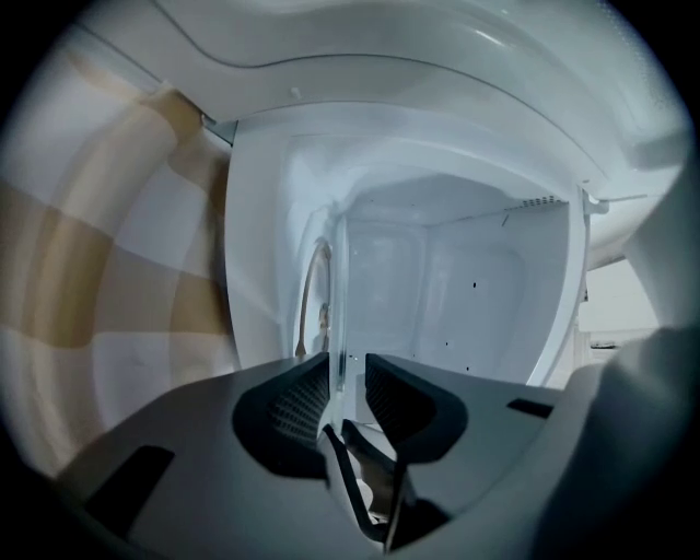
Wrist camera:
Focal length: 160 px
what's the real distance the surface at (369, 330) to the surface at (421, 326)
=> Approximately 11.0 cm.
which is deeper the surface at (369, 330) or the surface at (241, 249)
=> The surface at (369, 330).
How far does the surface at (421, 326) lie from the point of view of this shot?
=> Approximately 31.5 cm.
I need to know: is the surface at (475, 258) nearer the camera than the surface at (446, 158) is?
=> Nope.
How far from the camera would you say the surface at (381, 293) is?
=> Approximately 33.6 cm.
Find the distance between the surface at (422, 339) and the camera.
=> Approximately 30.6 cm.
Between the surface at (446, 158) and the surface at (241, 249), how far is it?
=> Approximately 10.6 cm.
